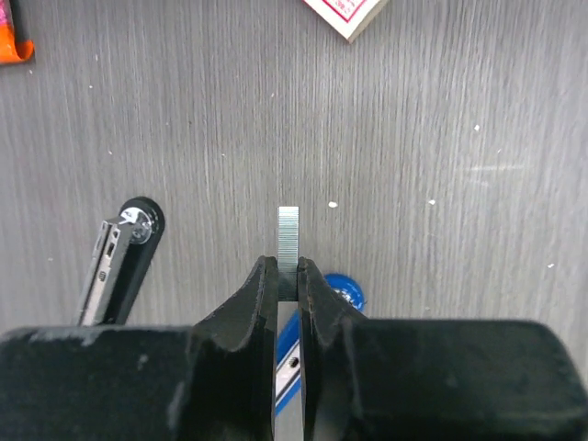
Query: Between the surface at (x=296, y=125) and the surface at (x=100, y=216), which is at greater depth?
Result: The more distant is the surface at (x=100, y=216).
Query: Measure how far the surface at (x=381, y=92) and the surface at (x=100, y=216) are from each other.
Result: 9.2 inches
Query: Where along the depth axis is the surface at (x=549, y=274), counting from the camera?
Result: Depth: 8.4 inches.
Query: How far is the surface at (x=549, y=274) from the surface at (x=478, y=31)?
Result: approx 5.8 inches
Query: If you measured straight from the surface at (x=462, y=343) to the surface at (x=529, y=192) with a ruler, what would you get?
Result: 8.4 inches
